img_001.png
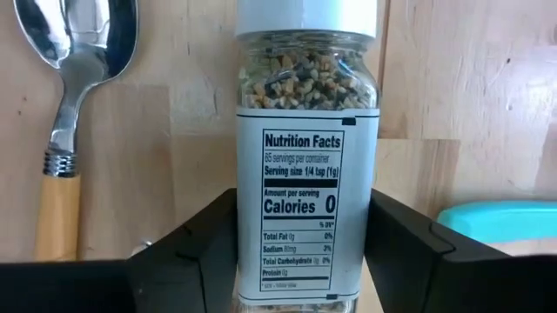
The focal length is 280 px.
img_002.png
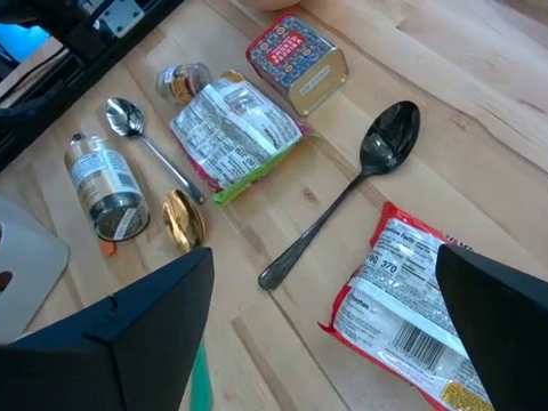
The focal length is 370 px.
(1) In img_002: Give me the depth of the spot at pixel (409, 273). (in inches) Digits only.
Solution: 10.1
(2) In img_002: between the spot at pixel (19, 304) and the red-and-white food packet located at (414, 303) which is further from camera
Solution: spot at pixel (19, 304)
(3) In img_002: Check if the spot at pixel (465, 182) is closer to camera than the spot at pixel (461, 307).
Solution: no
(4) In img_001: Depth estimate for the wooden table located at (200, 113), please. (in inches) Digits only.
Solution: 4.6
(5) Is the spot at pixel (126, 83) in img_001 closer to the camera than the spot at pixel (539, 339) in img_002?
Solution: no
